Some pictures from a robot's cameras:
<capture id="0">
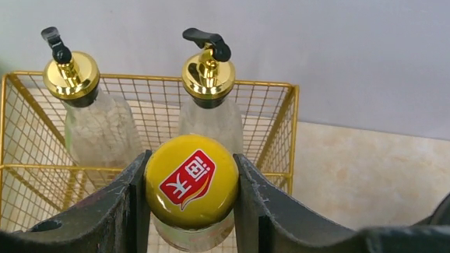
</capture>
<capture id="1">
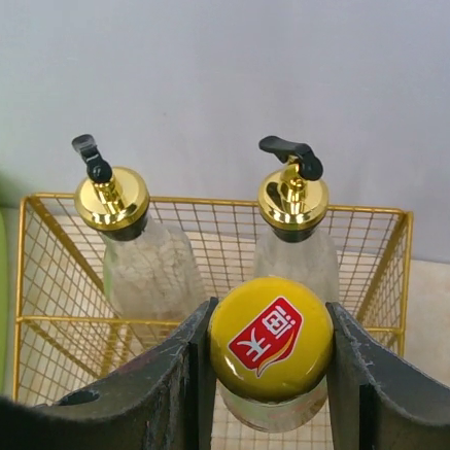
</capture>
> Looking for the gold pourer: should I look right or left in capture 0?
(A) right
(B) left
B
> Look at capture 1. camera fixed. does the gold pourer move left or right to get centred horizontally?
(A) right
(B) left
A
